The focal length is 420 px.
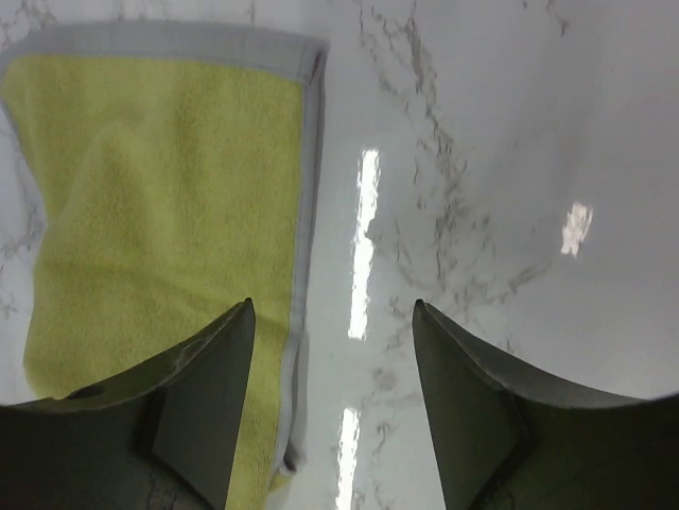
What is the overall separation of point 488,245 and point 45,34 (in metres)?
0.274

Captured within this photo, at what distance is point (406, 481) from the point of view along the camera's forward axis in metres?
0.226

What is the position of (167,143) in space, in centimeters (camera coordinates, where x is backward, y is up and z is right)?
(-21.7, 5.9, -9.0)

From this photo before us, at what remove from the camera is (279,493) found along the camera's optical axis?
10.72 inches

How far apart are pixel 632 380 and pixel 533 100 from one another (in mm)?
118

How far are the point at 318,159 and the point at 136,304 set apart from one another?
14.3 centimetres

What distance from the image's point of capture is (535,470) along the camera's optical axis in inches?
2.39

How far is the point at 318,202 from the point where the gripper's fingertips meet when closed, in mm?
69

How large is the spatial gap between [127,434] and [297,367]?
0.177 meters

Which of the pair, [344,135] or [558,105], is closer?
[558,105]

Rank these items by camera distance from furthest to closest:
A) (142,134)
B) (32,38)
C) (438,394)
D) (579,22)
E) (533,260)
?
(32,38), (142,134), (533,260), (579,22), (438,394)

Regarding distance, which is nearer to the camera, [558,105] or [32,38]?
[558,105]

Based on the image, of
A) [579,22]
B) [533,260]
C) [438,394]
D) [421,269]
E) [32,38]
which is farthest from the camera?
[32,38]

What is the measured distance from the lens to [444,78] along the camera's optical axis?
16.2 cm

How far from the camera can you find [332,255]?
0.673ft

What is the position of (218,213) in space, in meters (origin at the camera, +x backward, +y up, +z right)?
(-0.225, 0.023, -0.065)

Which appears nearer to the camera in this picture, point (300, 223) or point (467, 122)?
point (467, 122)

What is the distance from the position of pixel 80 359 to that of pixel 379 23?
0.782 feet

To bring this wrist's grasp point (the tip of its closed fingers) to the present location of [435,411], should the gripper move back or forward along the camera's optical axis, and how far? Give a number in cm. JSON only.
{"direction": "back", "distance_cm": 2.8}

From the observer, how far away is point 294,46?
0.183 metres

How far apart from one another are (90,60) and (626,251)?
0.923 feet

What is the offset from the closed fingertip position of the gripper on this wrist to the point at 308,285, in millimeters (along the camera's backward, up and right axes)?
(-67, 6, -13)

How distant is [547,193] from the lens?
0.159m

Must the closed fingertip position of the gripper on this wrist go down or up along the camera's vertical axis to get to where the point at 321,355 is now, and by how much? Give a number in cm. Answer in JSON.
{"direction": "down", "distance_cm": 3.3}

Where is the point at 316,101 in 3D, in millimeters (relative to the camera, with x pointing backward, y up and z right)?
(-186, 69, -9)

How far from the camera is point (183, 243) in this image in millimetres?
240

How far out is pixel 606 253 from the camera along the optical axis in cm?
15.6
